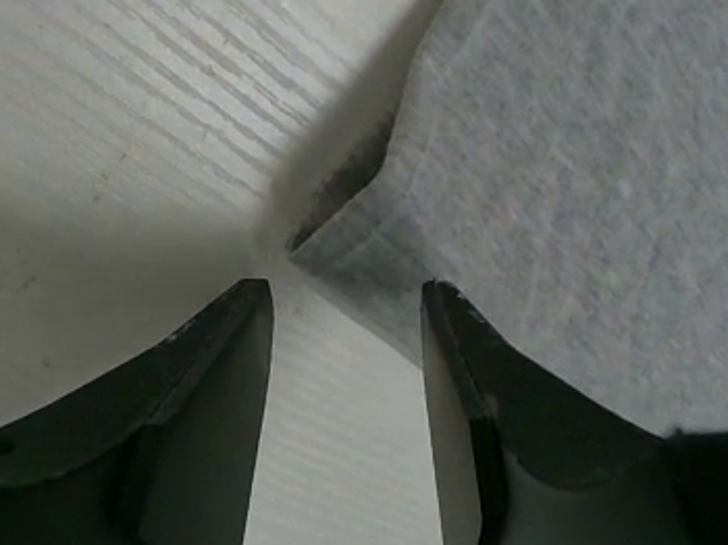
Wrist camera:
- How far forward until the jaws are level with the grey fabric at x=722, y=134?
- ~77 mm
- The grey fabric at x=722, y=134 sideways from the fingers: how far?
- right: 104 mm
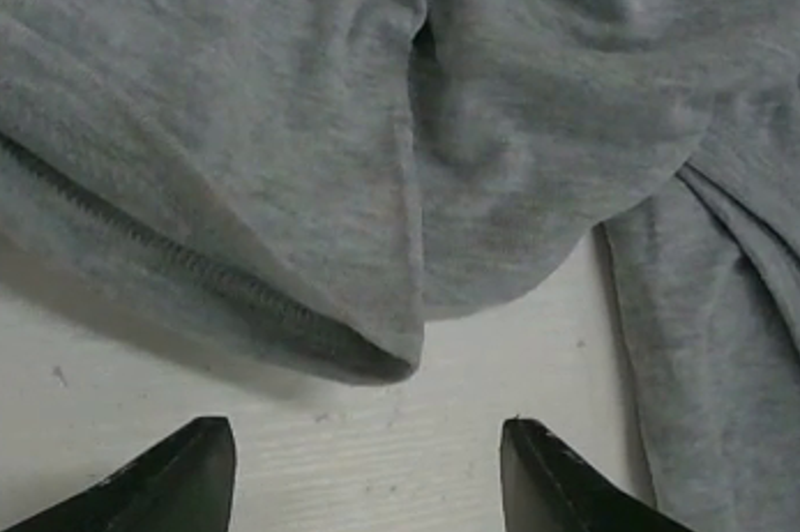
- How far forward until the jaws are level with the grey fabric at x=303, y=56?
- ~86 mm
- The grey fabric at x=303, y=56 sideways from the fingers: how far?
- left: 14 mm
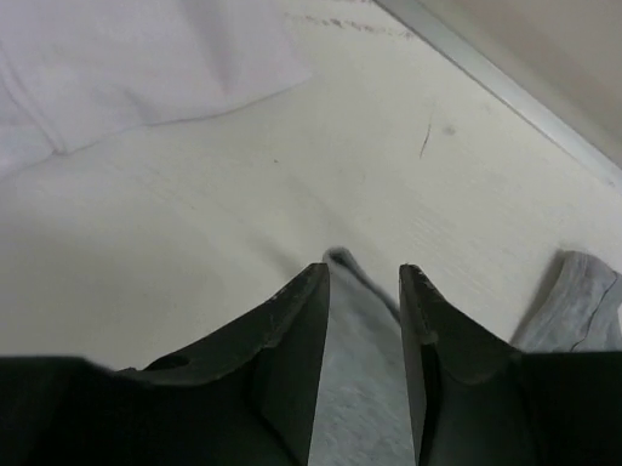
- How far forward until the jaws are level with the grey fabric at x=577, y=319?
- ~76 mm
- The grey fabric at x=577, y=319 sideways from the fingers: how far?
- right: 146 mm
